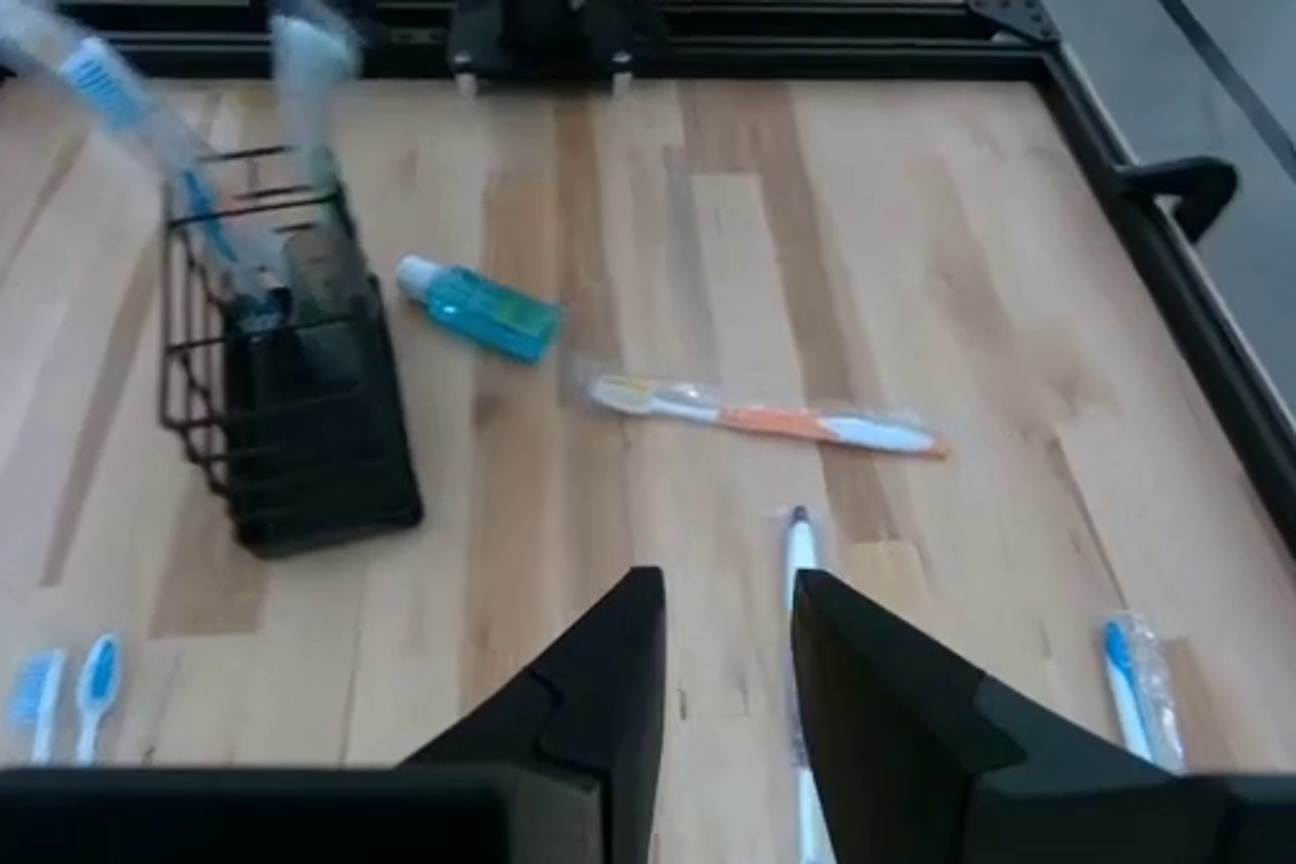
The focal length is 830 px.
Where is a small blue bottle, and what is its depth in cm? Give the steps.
Pixel: (479, 306)
Endpoints: (398, 278), (556, 340)
Size in pixels = √((556 − 398)² + (340 − 278)²) = 170 px
True size ≈ 9.4 cm
Distance = focal length × true size ÷ size in pixels = 830 × 9.4 ÷ 170 = 45.9 cm
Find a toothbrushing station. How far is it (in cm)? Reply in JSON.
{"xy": [290, 382], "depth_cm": 40.8}
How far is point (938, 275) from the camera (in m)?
0.496
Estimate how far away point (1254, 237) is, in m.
1.892
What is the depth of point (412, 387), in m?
0.428
